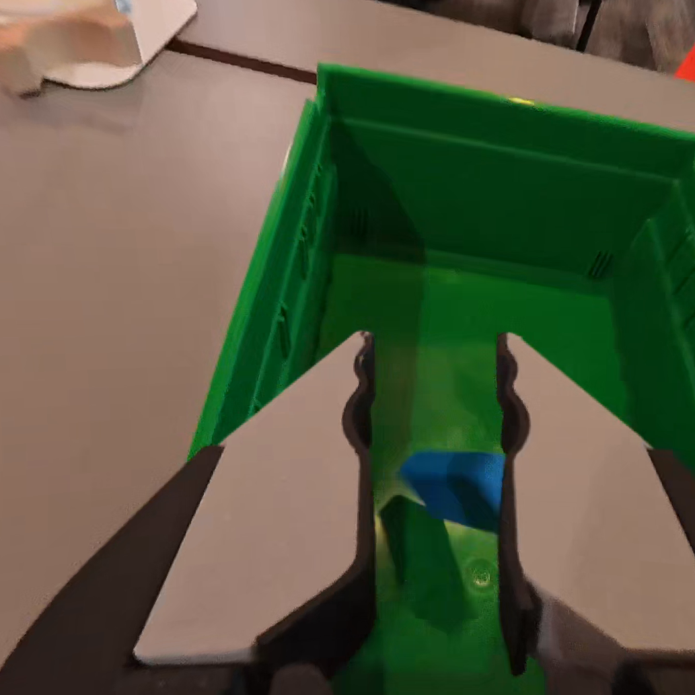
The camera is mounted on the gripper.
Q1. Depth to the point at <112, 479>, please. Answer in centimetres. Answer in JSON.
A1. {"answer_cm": 26}

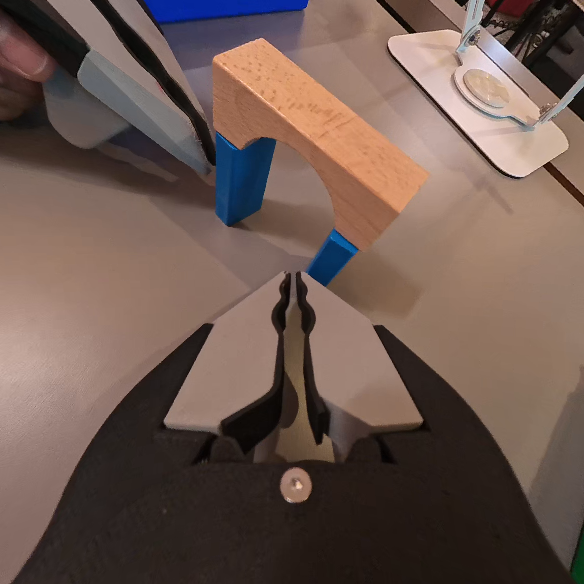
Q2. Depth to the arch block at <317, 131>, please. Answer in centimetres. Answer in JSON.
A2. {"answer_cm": 10}

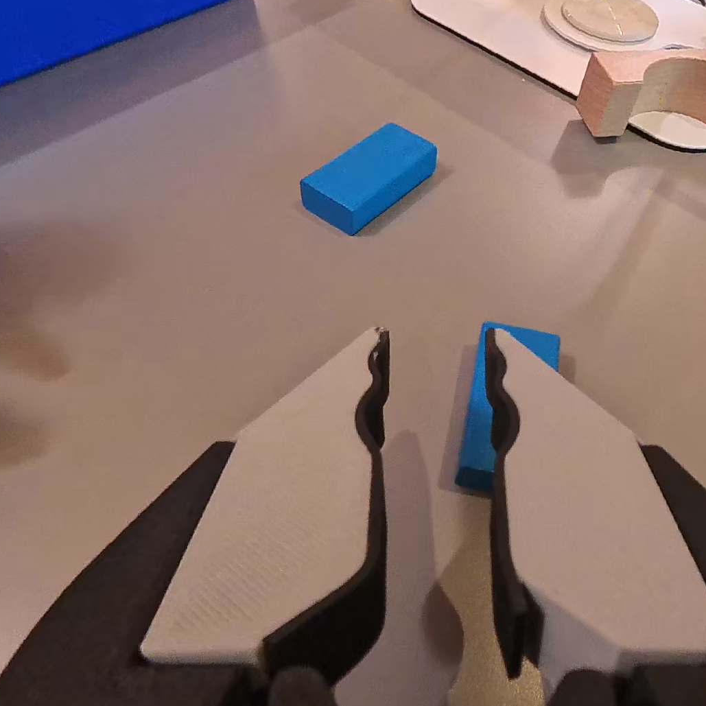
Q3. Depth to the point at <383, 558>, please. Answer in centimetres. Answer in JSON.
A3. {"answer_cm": 7}

